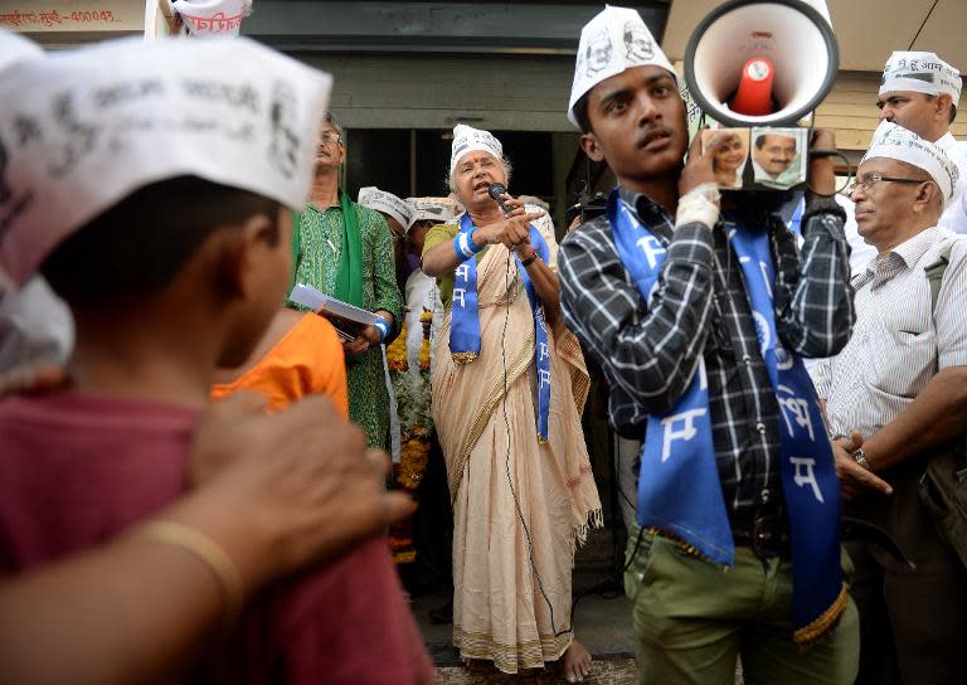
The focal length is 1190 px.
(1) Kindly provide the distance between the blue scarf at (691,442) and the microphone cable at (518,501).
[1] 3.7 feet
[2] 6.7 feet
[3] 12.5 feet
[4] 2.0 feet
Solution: 1
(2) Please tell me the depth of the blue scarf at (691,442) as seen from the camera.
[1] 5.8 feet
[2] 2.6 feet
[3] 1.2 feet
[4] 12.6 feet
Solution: 1
